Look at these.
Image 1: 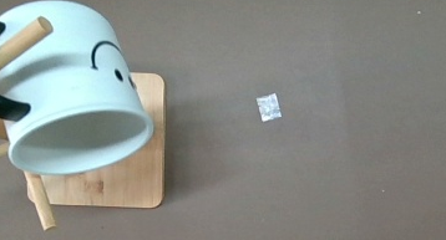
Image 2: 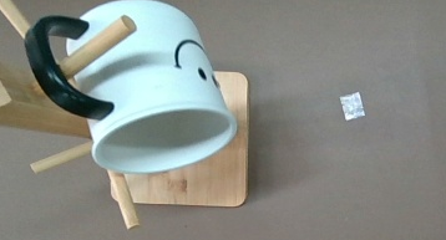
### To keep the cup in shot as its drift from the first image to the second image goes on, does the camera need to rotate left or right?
right

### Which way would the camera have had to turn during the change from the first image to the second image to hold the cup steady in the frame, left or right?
right

